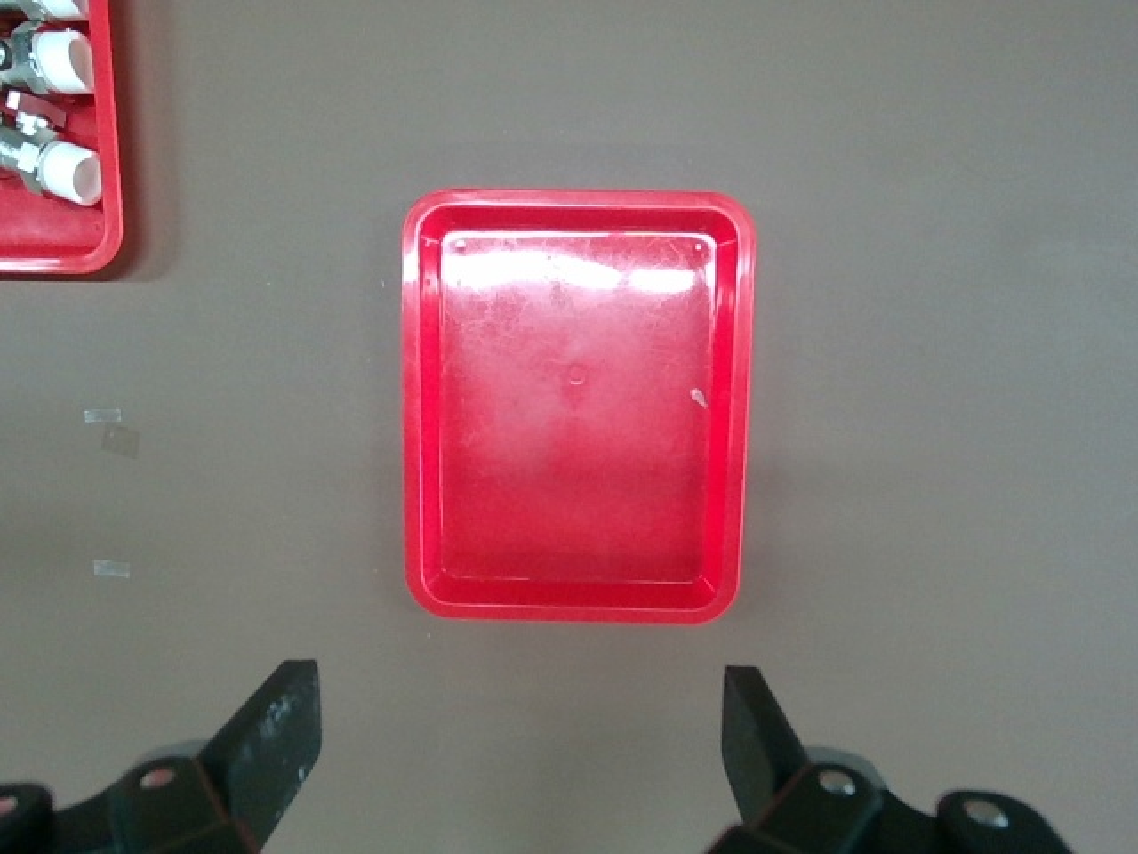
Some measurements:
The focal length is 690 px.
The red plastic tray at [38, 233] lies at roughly 54.4 centimeters from the camera.
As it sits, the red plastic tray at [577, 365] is 3.0 centimeters tall.
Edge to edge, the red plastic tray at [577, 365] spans 26.1 centimeters.
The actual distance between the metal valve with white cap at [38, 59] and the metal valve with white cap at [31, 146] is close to 6.0 centimeters.
